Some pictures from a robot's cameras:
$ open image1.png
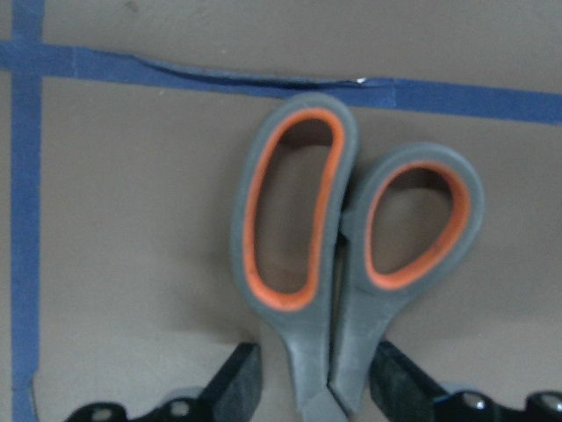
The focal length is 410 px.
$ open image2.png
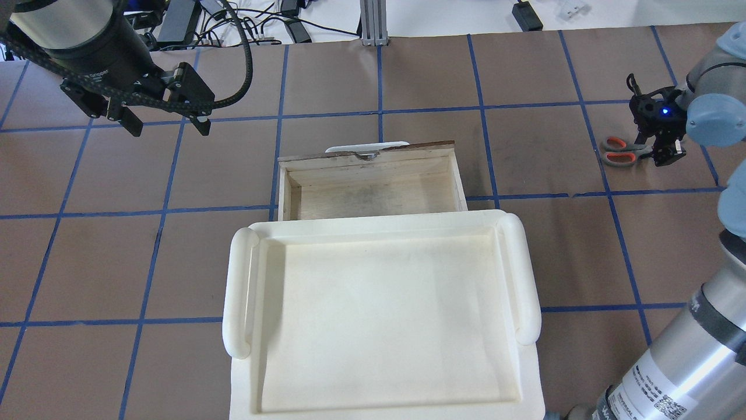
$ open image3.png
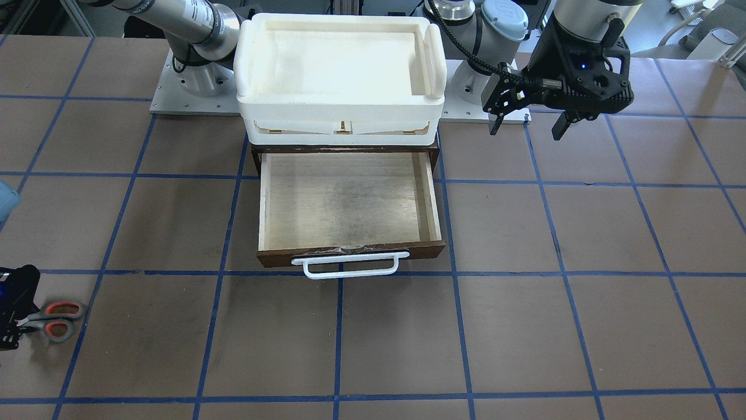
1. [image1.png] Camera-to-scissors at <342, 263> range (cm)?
13.4 cm
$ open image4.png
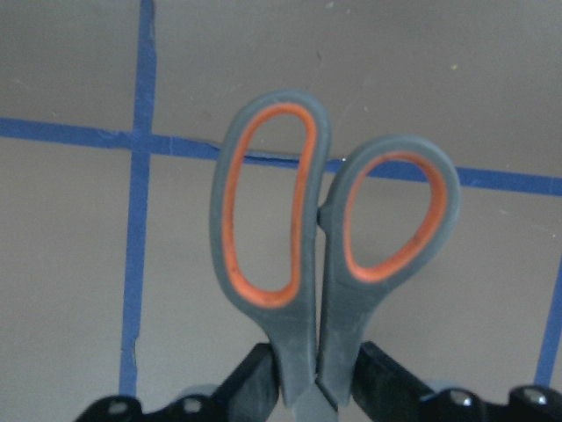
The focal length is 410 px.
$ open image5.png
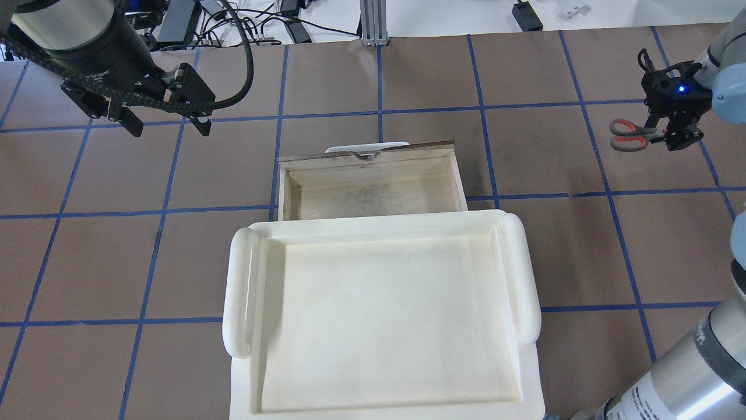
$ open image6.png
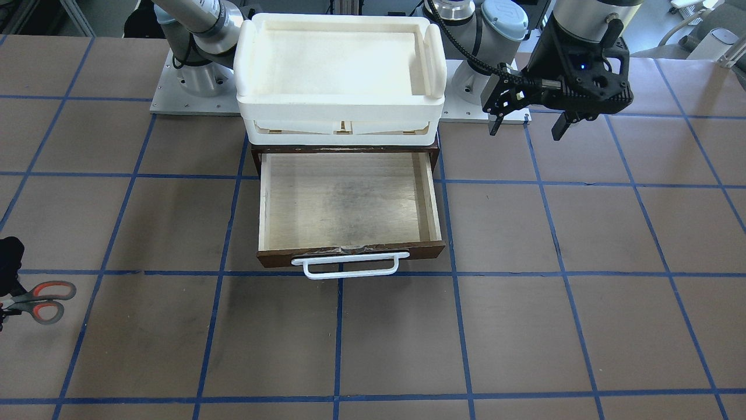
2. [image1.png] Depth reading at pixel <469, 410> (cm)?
10.2 cm
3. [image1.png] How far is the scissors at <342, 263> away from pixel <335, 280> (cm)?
0.7 cm
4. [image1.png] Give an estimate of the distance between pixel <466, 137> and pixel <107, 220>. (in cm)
12.3 cm
